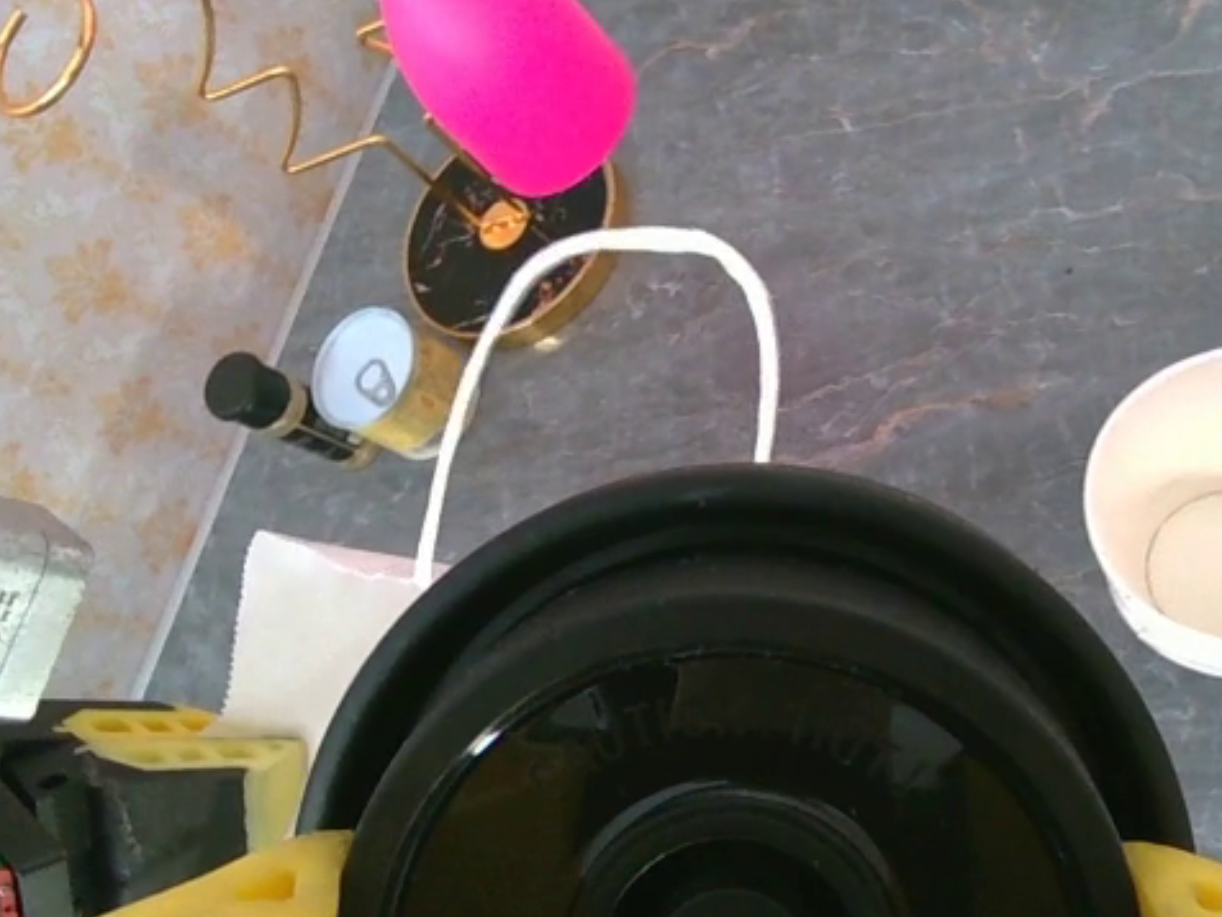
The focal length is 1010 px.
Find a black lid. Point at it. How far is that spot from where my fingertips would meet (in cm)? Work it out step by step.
Where the fingertips would meet: pixel (761, 901), depth ~ 9.3 cm
Black lid: pixel (247, 391), depth ~ 55.5 cm
Forward = object depth - fingertip depth = 55.5 - 9.3 = 46.2 cm
Right of the fingertips ~ -28.4 cm
Down from the fingertips ~ -10.8 cm
Straight-line distance = sqrt(forward**2 + right**2 + down**2) = sqrt(46.2**2 + (-28.4)**2 + (-10.8)**2) = 55.3 cm
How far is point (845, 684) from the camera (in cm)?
8.3
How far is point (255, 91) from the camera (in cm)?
72.2
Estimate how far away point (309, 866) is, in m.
0.084
